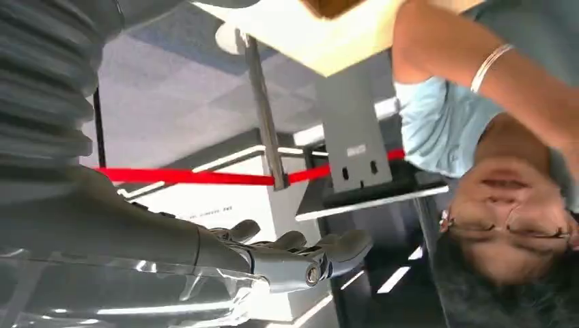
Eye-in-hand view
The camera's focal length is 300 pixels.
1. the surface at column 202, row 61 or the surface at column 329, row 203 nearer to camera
the surface at column 329, row 203
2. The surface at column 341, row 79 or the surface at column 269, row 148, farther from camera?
the surface at column 269, row 148
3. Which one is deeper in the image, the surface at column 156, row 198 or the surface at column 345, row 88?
the surface at column 156, row 198
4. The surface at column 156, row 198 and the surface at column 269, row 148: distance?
about 3.28 m
